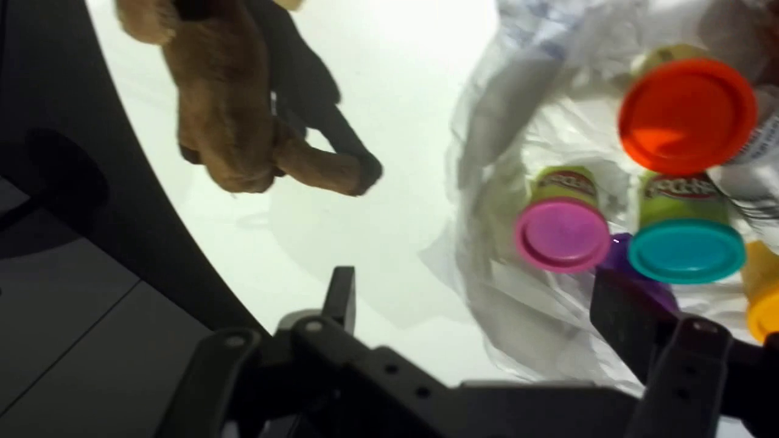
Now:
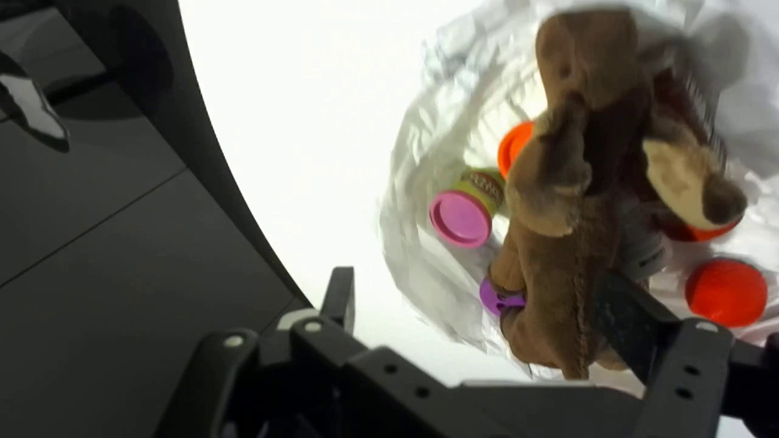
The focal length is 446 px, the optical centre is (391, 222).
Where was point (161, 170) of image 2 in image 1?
[112, 290]
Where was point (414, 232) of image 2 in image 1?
[486, 266]
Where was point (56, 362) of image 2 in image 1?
out of view
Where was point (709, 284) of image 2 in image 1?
out of view
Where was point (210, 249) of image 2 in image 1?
[184, 362]
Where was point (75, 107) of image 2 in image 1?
[2, 247]
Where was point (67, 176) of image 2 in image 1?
[3, 324]
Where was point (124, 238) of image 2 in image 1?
[82, 376]
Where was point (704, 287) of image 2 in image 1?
out of view
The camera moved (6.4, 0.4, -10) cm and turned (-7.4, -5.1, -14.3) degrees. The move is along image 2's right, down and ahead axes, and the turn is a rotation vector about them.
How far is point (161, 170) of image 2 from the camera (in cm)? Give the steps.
Same point in image 1: (112, 290)
Lens distortion: small
Corrected for the turn = (112, 290) rotated by (7.4, 5.1, 14.3) degrees = (164, 168)
Parallax in x = 164 − 161 = 3 px, too small to triangulate
Estimated depth ≈ 221.3 cm
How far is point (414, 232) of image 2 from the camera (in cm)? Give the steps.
Same point in image 1: (486, 266)
Lens distortion: small
Corrected for the turn = (486, 266) rotated by (7.4, 5.1, 14.3) degrees = (520, 237)
Parallax in x = 520 − 414 = 106 px
Pixels from centre = 520 − 391 = 129 px
Depth = (focal length × move right − pixels from centre × move ahead) ÷ parallax = (446 × 6.4 − 129 × (-10)) ÷ 106 = (2854.4 − (-1290)) ÷ 106 = 4144.4 ÷ 106 = 39.1 cm
